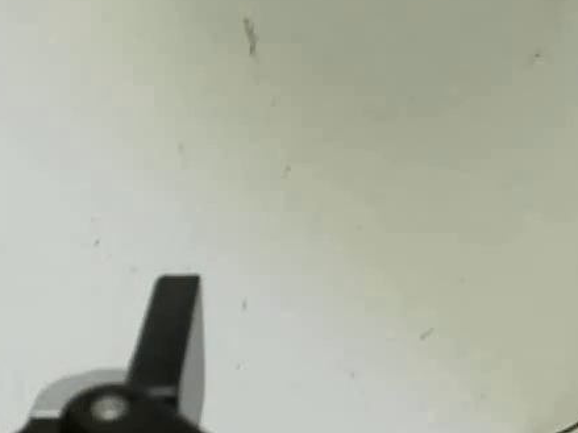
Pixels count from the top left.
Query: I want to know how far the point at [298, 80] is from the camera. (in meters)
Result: ~0.252m
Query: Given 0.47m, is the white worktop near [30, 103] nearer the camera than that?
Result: yes
